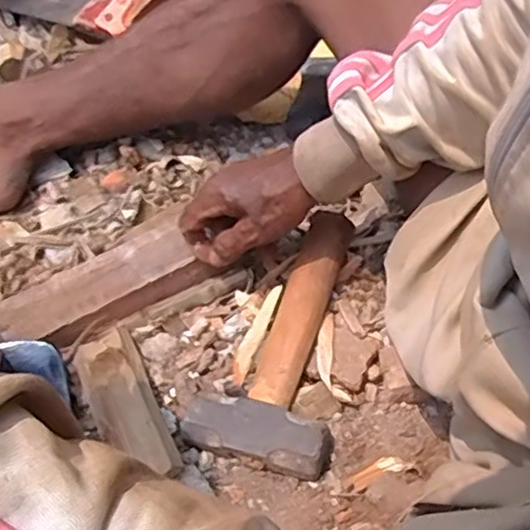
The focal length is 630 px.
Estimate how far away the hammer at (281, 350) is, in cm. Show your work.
Opposite edges: (329, 211), (252, 459)
Real size parallel to the image plane ~ 22.0 cm
Size in pixels = sqrt((329 - 252)**2 + (459 - 211)**2) = 260 px
Depth = focal length * real size / size in pixels = 630 * 22.0 / 260 = 53.3 cm
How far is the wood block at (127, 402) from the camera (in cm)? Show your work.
Opposite edges: (112, 326), (172, 477)
Real size parallel to the image plane ~ 12.9 cm
Size in pixels = sqrt((172 - 112)**2 + (477 - 326)**2) = 162 px
Depth = focal length * real size / size in pixels = 630 * 12.9 / 162 = 50.2 cm
